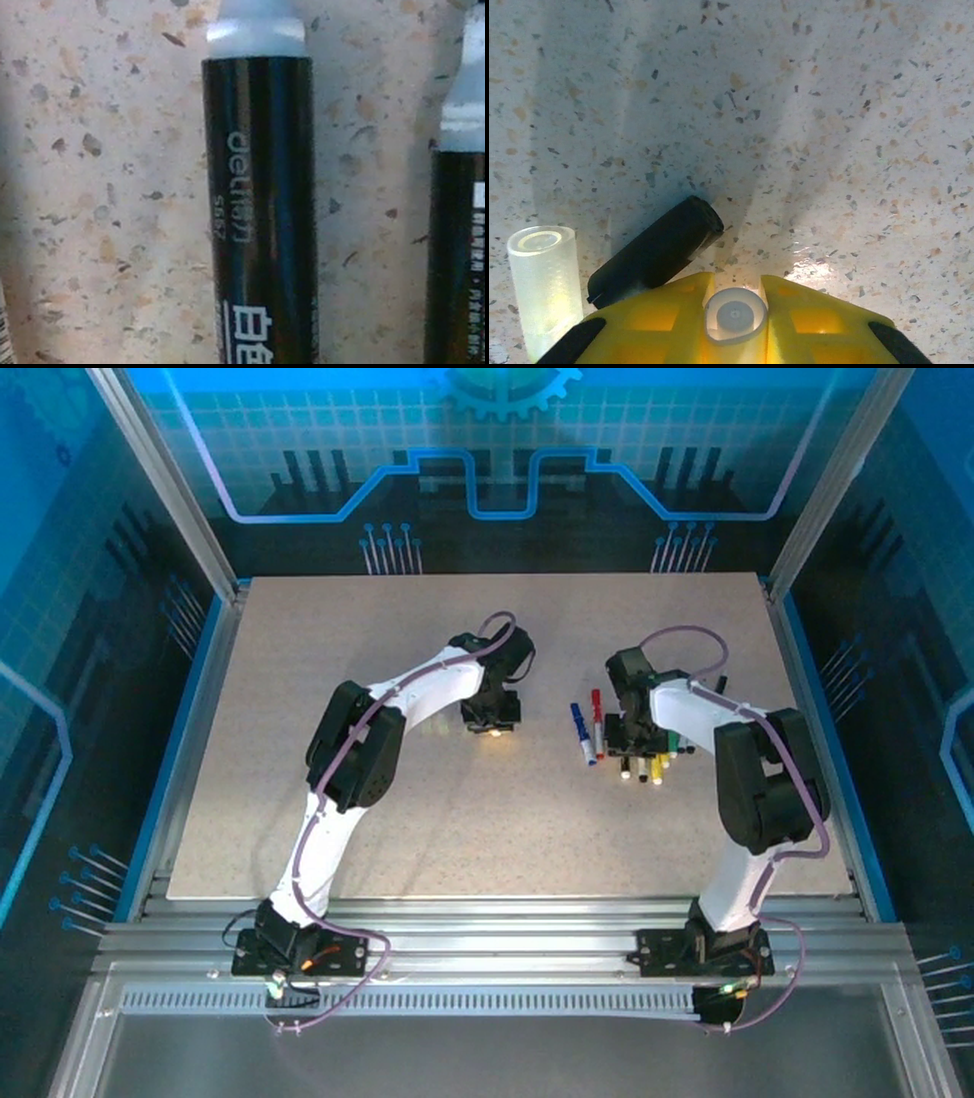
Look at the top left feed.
Measured from the camera, the uncapped black pen near (263, 271) is 8 cm away.
Taking depth into account, point (413, 337) and the uncapped black pen near (263, 271) are 3 cm apart.
A string stretched from point (249, 248) to point (462, 31) would measure 4 cm.
